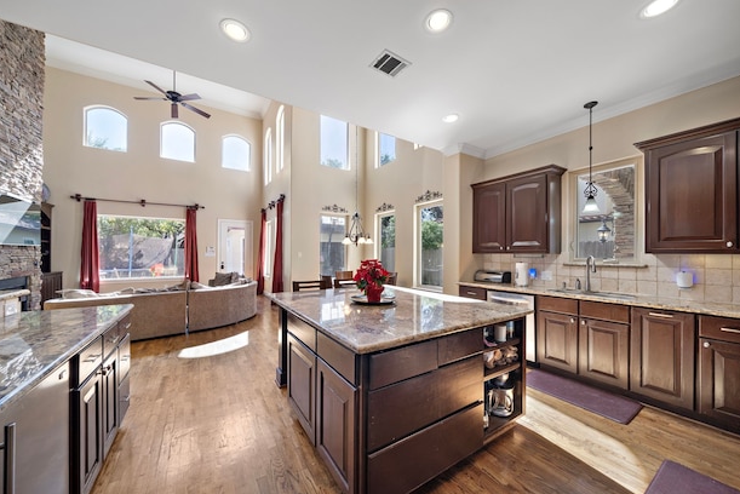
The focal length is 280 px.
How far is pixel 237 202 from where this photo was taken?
7893 millimetres

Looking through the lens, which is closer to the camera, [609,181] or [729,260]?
[729,260]

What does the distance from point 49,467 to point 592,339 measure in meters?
3.67

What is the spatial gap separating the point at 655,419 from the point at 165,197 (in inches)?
358

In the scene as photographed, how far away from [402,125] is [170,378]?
3.71 metres

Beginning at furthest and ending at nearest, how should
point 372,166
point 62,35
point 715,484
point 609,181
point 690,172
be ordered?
1. point 372,166
2. point 609,181
3. point 690,172
4. point 62,35
5. point 715,484

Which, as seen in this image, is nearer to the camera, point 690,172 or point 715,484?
point 715,484

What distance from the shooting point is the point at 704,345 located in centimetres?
208

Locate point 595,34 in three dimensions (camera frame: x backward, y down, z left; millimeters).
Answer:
(-1948, -1455, -1542)

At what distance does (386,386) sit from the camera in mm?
1349

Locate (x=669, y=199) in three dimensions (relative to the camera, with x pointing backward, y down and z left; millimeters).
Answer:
(-2424, -409, -2558)

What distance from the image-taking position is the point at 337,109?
294 cm

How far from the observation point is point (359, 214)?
6.86 meters

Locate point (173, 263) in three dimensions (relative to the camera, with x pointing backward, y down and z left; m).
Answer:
(-7.24, 0.42, 5.01)

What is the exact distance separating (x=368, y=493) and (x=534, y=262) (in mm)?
3256

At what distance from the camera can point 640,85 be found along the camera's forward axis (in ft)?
8.37

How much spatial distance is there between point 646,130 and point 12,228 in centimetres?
683

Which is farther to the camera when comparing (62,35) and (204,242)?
(204,242)

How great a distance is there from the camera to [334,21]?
1.83 metres

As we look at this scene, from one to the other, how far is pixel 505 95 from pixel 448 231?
1.90m

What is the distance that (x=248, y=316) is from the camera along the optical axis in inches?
206

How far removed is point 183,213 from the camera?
23.6 ft

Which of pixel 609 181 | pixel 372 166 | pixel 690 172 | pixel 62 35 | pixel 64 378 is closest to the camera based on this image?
pixel 64 378
